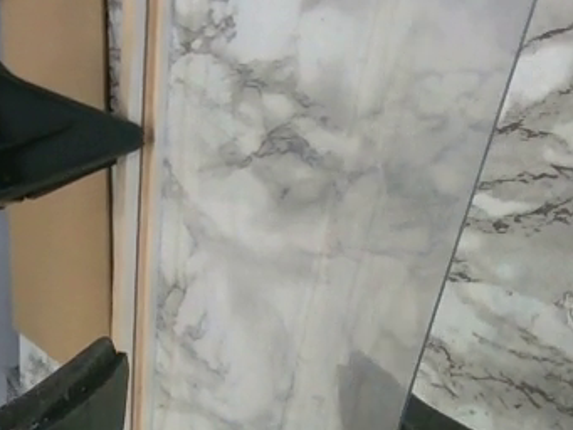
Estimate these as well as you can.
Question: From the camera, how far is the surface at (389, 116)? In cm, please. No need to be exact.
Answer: 22

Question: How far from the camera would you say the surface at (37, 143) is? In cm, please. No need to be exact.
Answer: 33

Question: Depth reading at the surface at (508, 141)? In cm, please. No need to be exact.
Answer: 18

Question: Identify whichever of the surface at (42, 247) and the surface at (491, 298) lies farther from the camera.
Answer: surface at (42, 247)

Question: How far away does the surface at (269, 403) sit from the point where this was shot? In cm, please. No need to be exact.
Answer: 28

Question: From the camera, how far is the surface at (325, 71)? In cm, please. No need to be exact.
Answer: 25

